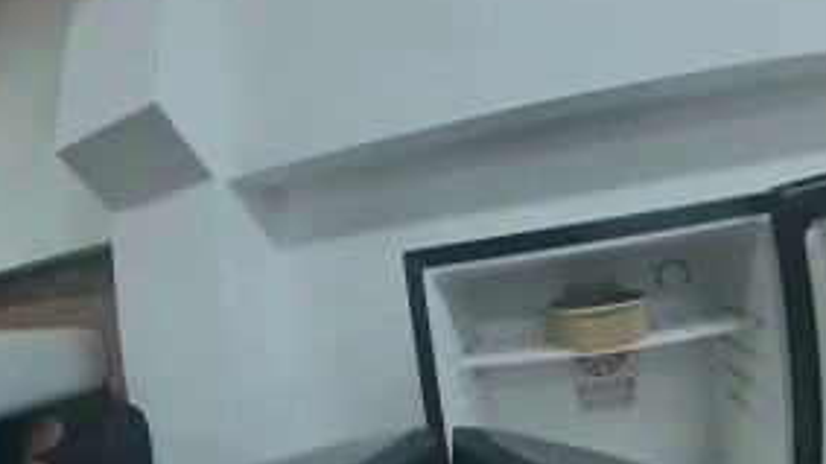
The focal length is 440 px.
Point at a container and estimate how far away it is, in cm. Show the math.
Position in the image: (599, 319)
Endpoints: (546, 322), (645, 311)
Apparent size = √((645 - 546)² + (322 - 311)²) = 100 px
Physical size ≈ 11.3 cm
Depth = focal length × physical size / apparent size = 440 × 11.3 / 100 = 49.7 cm
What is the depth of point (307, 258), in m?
1.002
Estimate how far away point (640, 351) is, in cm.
60.2
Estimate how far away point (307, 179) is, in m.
0.995
